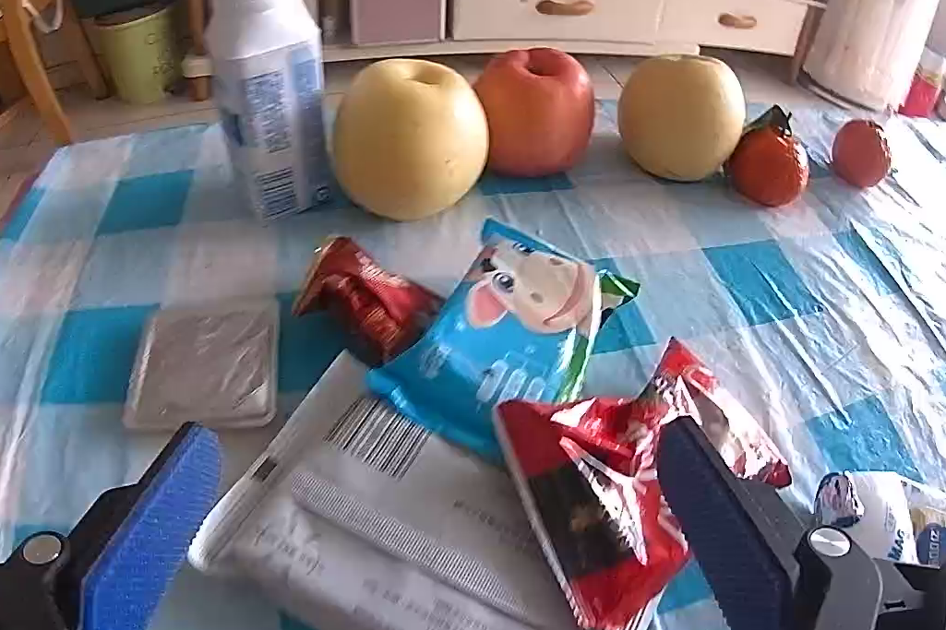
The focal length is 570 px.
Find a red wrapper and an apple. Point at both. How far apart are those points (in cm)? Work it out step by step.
Red wrapper: at (385, 312), depth ≈ 22.0 cm
Apple: at (533, 95), depth ≈ 28.7 cm
Offset in the image plane ≈ 12.9 cm
Depth offset = 28.7 - 22.0 = 6.7 cm
Distance = sqrt(offset in the image plane^2 + depth offset^2) = sqrt(12.9^2 + 6.7^2) = 14.5 cm
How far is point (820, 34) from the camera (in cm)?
139.0
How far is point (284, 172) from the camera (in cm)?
27.3
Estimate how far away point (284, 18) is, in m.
0.225
